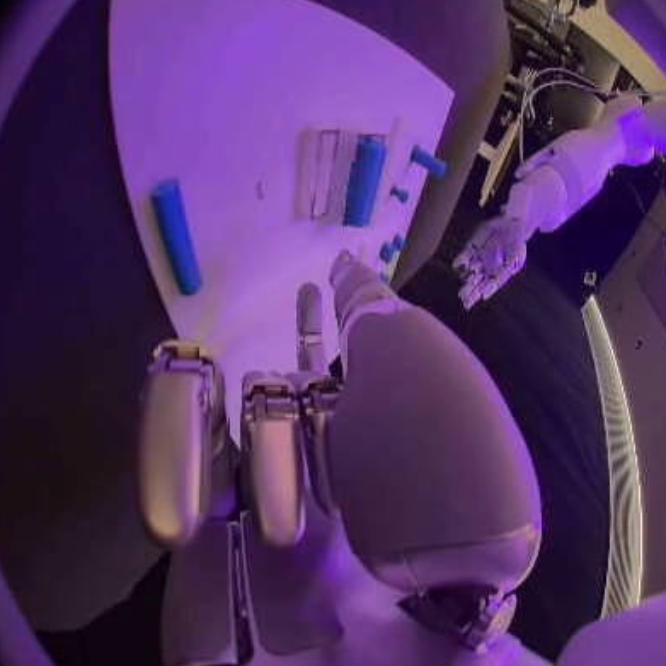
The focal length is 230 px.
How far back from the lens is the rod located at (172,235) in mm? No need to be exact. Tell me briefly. Maybe 92 mm.
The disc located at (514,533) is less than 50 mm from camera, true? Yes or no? This image doesn't seem to have a disc in it.
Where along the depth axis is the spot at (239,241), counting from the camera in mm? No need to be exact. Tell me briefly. Roughly 145 mm from the viewpoint.
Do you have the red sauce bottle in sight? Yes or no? no
